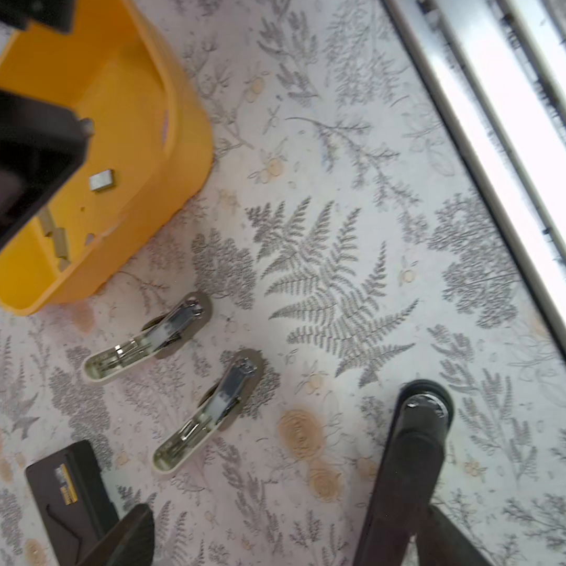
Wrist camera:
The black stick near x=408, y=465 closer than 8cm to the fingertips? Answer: no
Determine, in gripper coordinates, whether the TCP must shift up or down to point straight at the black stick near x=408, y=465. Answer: down
